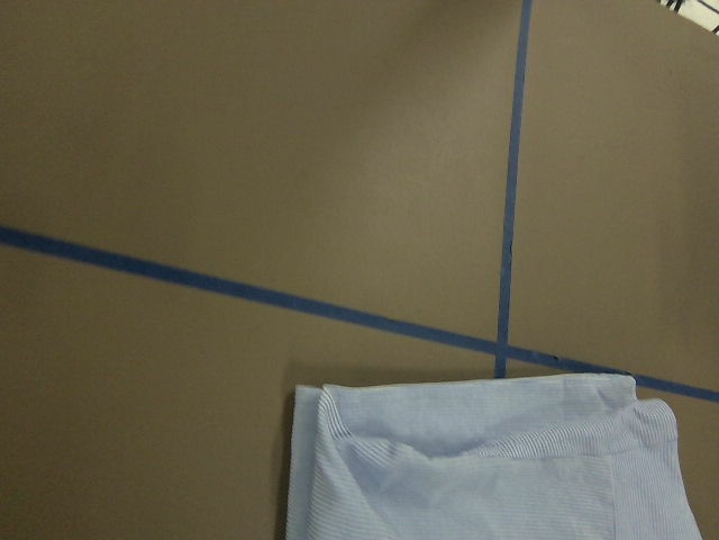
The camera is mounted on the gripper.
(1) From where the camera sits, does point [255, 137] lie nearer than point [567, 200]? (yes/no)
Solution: Yes
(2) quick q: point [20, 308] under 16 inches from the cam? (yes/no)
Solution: Yes
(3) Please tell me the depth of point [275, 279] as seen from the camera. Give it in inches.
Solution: 13.8 inches
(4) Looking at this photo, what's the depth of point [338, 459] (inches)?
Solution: 13.3 inches
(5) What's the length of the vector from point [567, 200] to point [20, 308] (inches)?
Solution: 16.4 inches
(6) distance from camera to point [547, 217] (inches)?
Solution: 17.5 inches
